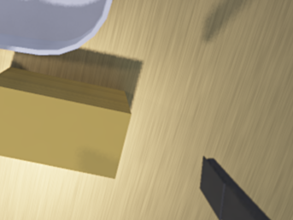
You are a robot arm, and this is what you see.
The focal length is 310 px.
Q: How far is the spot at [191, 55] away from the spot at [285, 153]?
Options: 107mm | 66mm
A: 107mm
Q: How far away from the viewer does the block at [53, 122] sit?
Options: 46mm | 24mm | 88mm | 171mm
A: 171mm
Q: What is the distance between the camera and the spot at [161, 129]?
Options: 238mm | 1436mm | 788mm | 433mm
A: 238mm
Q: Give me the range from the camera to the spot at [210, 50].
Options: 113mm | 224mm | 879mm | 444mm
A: 224mm
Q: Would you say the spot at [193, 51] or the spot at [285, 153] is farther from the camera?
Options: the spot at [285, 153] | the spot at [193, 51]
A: the spot at [285, 153]
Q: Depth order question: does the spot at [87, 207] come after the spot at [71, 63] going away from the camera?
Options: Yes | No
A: Yes
